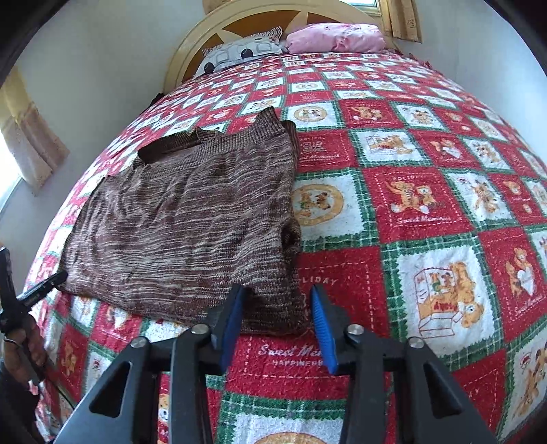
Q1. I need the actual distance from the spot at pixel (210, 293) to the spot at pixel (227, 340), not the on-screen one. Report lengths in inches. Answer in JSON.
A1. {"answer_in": 2.4}

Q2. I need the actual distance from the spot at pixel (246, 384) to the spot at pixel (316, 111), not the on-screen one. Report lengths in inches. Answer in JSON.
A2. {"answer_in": 13.8}

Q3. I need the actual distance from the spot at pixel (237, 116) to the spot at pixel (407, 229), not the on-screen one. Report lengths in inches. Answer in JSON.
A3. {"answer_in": 13.7}

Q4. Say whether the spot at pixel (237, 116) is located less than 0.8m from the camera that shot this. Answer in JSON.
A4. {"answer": true}

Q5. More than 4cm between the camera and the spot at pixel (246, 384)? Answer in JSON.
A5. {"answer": true}

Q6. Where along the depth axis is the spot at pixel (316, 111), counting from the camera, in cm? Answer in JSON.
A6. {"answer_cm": 28.9}

